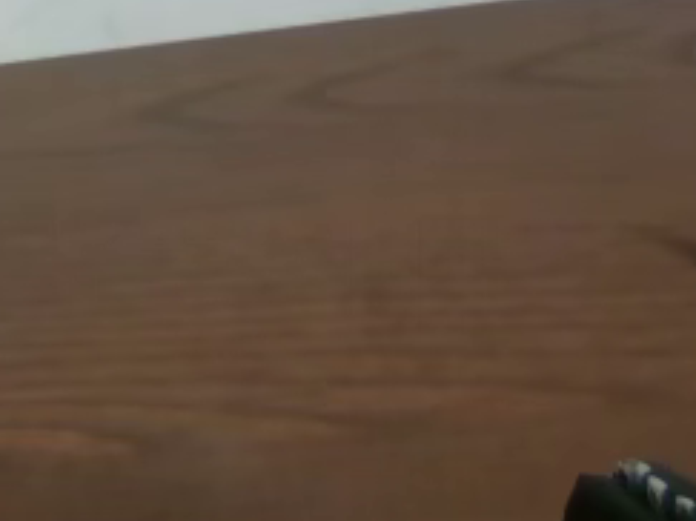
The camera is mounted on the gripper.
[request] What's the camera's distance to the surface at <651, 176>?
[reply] 45.0 cm or so.
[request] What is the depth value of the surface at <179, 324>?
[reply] 37.1 cm, roughly.
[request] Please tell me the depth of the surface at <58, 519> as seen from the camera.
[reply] Estimated at 29.5 cm.
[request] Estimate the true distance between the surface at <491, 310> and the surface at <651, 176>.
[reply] Straight line: 12.3 cm.
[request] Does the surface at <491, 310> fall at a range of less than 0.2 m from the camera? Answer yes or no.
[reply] no
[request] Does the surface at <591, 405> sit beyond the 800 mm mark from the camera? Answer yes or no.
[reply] no
